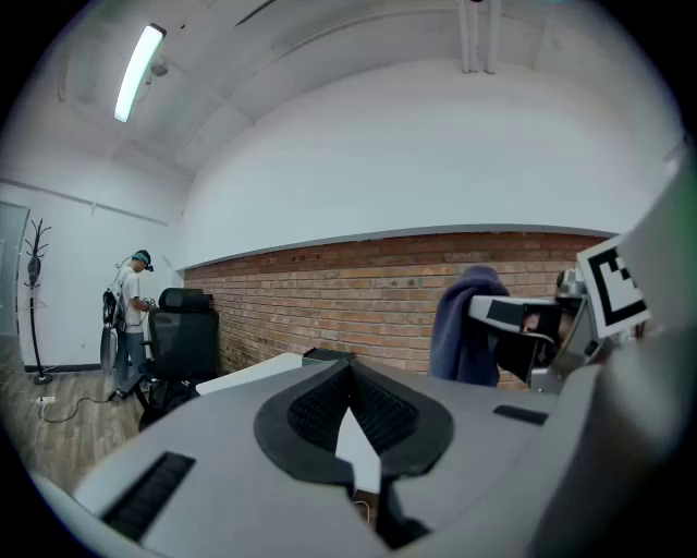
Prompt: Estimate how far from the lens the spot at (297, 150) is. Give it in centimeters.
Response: 95.9 cm

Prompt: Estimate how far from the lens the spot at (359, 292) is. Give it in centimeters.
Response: 87.4 cm

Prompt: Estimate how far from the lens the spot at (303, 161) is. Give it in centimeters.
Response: 92.4 cm

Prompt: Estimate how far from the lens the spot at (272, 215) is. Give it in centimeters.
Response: 97.6 cm

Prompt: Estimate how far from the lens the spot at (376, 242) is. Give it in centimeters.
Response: 86.5 cm

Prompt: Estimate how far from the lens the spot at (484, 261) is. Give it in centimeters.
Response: 65.7 cm

